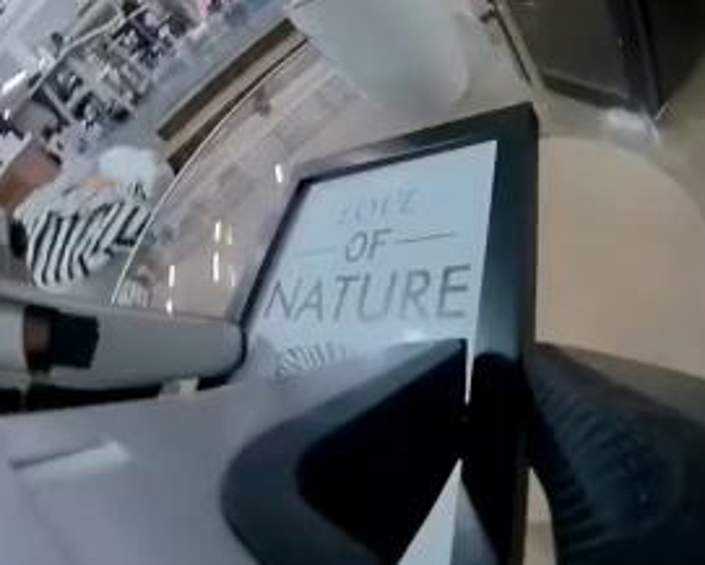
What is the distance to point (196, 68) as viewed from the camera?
8.821 ft

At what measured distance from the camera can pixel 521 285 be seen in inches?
4.51

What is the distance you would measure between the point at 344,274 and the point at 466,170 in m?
0.062

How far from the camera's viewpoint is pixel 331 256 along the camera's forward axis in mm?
168

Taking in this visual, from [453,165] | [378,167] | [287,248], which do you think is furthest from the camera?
[287,248]

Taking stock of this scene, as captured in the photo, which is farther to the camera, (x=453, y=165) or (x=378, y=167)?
(x=378, y=167)

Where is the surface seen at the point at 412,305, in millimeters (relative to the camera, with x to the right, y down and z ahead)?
(20, 8, 137)

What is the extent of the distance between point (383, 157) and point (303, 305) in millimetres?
69

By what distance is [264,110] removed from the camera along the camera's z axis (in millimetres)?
466

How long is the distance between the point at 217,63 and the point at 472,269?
9.022ft

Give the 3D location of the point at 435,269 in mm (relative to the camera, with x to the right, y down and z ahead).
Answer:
(27, -4, 135)

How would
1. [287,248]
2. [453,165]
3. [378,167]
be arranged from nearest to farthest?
[453,165] < [378,167] < [287,248]

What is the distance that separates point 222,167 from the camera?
0.464m

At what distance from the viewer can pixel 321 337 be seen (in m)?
0.162

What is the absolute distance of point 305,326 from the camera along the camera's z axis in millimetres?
169

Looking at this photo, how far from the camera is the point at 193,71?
8.773 feet

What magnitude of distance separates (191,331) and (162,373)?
0.021 m

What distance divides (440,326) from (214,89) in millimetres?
2530

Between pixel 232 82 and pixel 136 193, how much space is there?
92.6 cm

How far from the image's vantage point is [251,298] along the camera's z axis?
20.0 centimetres

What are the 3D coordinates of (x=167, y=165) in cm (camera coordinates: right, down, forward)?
(-97.6, -53.9, 205.1)
